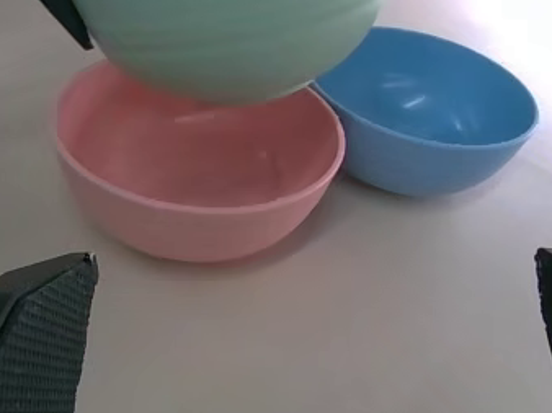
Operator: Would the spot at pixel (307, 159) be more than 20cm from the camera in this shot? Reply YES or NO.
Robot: YES.
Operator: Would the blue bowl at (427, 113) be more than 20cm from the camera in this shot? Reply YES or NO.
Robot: YES.
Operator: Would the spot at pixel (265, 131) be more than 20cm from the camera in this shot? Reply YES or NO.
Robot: YES.
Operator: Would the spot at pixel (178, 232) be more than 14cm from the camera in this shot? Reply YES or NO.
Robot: YES.
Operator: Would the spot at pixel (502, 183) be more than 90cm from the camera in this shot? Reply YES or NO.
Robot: NO.
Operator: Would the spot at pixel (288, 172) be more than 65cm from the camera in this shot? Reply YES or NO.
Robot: NO.
